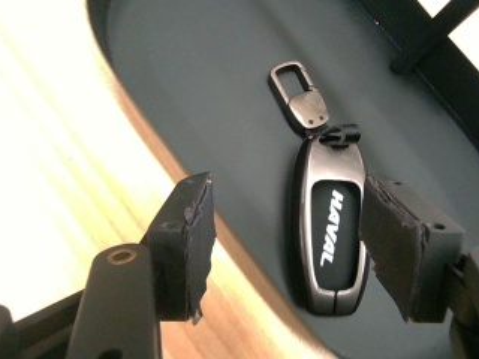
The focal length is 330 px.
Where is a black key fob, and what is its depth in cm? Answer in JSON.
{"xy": [330, 172], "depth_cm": 16.4}
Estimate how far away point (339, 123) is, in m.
0.187
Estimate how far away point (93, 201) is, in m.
0.161
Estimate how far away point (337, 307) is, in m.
0.155
